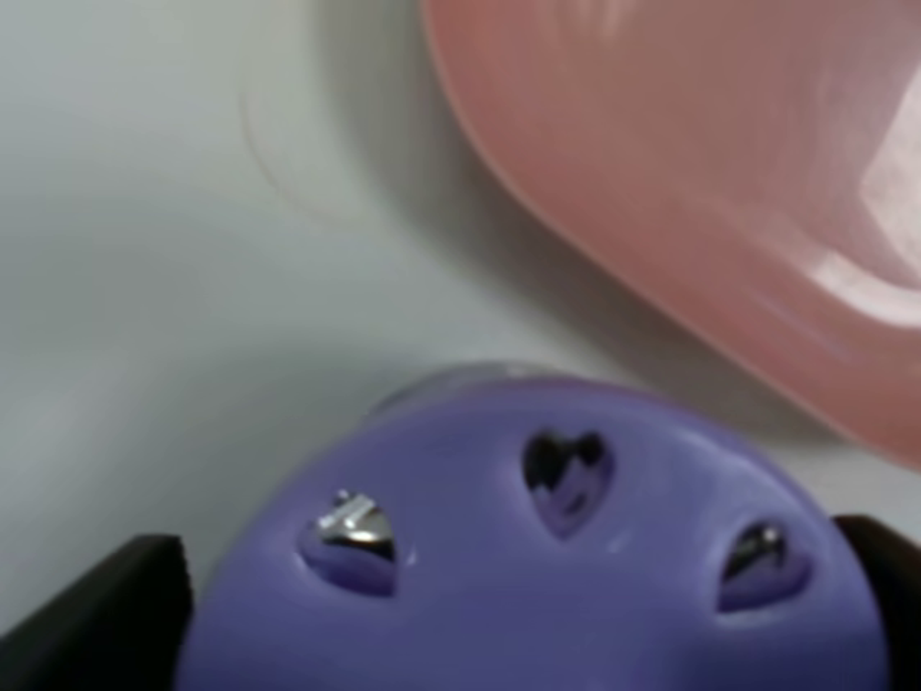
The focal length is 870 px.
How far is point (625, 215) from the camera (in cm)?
13.0
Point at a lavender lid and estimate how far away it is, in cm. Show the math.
Location: (577, 605)
Endpoints: (248, 530), (838, 530)
Size in the image = 838 − 248 = 590 px
Real size ≈ 5.6 cm
Distance from the camera = focal length × real size / size in the image = 870 × 5.6 / 590 = 8.3 cm
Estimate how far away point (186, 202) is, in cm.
12.6
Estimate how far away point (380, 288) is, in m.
0.128
